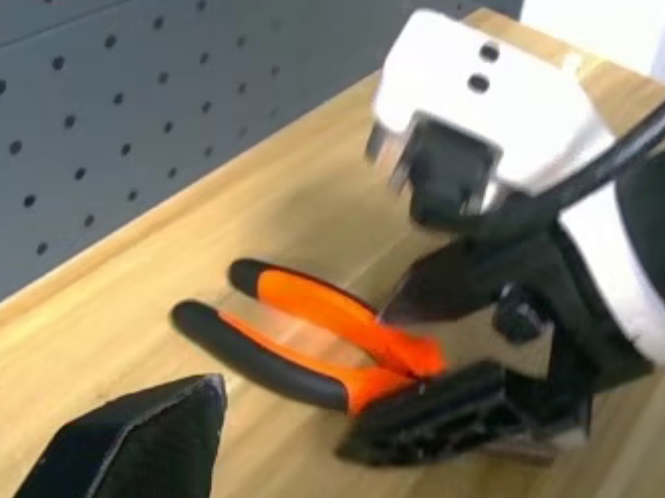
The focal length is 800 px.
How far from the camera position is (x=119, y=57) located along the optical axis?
33.2 centimetres

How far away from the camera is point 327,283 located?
0.334m

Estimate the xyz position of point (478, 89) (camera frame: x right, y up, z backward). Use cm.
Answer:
(3.9, 4.2, -21.4)

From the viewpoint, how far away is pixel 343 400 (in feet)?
0.948

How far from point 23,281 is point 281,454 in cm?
13.4

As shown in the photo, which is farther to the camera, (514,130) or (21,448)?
(21,448)

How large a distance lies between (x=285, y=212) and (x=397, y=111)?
6.79 inches

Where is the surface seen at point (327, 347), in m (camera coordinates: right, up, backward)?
(-0.002, -0.041, -0.324)

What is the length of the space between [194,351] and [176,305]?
0.80 inches

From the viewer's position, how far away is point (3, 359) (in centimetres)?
30.9

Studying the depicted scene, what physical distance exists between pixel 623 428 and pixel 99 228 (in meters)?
0.240

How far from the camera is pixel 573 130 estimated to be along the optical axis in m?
0.210

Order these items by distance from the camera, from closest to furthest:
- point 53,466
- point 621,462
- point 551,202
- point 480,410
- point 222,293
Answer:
point 53,466 → point 551,202 → point 480,410 → point 621,462 → point 222,293

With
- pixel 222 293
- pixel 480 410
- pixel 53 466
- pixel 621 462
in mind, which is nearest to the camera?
pixel 53 466

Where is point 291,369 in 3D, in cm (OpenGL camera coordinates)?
(-1.5, -4.5, -29.5)

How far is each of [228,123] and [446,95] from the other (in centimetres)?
20.6

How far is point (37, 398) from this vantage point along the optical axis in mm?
295

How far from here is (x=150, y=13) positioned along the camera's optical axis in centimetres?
33.3

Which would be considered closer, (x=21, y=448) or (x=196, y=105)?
(x=21, y=448)

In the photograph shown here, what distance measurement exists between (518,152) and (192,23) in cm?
19.4

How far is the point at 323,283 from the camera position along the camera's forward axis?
0.333m

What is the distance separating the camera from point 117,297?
338mm

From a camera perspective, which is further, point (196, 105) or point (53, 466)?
point (196, 105)
